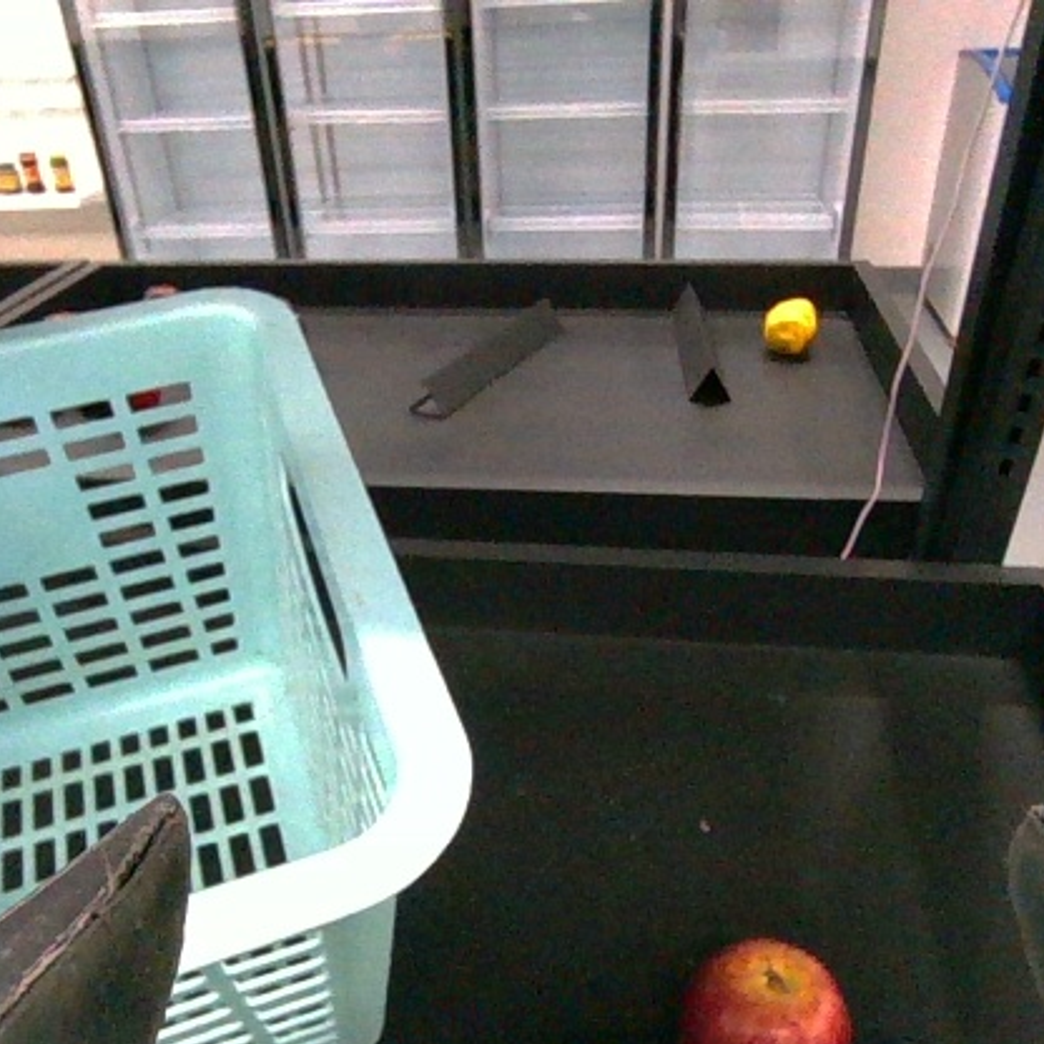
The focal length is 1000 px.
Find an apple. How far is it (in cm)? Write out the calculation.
Location: (769, 1030)
Endpoints: (681, 1035), (854, 1035)
Span in the image = 854 − 681 = 173 px
True span ≈ 8.0 cm
Depth = focal length × true span ÷ span in the image = 1000 × 8.0 ÷ 173 = 46.2 cm
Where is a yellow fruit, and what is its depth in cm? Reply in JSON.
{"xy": [789, 324], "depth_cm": 128.1}
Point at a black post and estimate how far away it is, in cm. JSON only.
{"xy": [1017, 277], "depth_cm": 66.6}
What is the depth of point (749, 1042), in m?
0.454
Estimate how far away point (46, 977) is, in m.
0.073
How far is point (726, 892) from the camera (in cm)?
59.7
